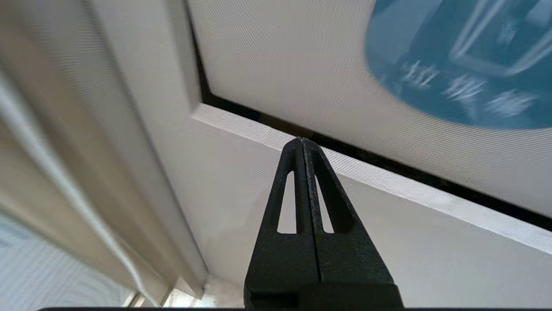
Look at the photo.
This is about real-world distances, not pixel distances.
What distance is there between pixel (529, 233) and pixel (225, 19)? Roughly is fine. Tell me briefly. Roughly 8 inches.
What distance is there between pixel (493, 193) and pixel (32, 64)? Roughly is fine. Tell me briefly. Roughly 11 inches.
What distance is there between pixel (382, 151) and pixel (226, 113)? Roughly is fine. Tell me briefly. Roughly 4 inches.
How far away does pixel (493, 193) sit from the point where this was shot? Roughly is fine. Tell me briefly. Looks like 6 inches.
What's the depth to pixel (382, 151)? Roughly is fine. Tell me briefly. Somewhere near 7 inches.
Pixel (265, 113) and pixel (225, 19): which one is nearer to the camera? Tell me briefly. Pixel (225, 19) sits closer.
